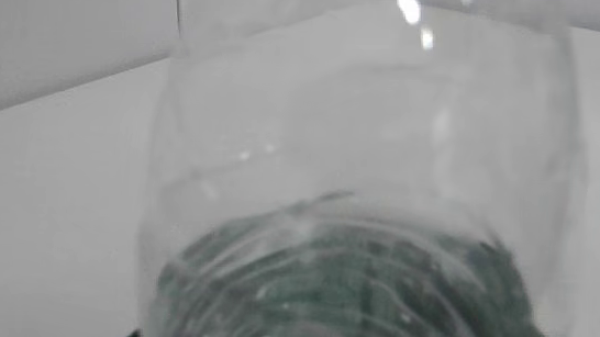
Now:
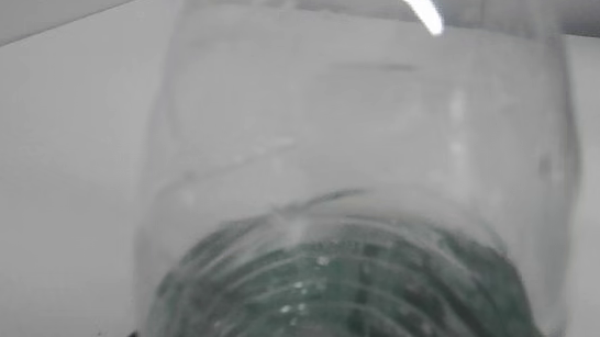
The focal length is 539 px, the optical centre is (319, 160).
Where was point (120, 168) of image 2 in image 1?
[378, 131]
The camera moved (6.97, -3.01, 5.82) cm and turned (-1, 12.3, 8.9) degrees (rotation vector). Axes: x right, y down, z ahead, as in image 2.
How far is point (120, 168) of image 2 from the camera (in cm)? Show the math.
Same point in image 1: (378, 131)
Lens distortion: small
With the camera's turn undone = (378, 131) rotated by (1, -12.3, -8.9) degrees = (256, 122)
Shift in x = 256 − 120 = 136 px
Pixels from centre = 256 − 319 = -63 px
Depth = (focal length × move right − pixels from centre × move ahead) / shift = (539 × 6.97 − (-63) × 5.82) / 136 = (3756.83 − (-366.66)) / 136 = 4123.49 / 136 = 30.3 cm
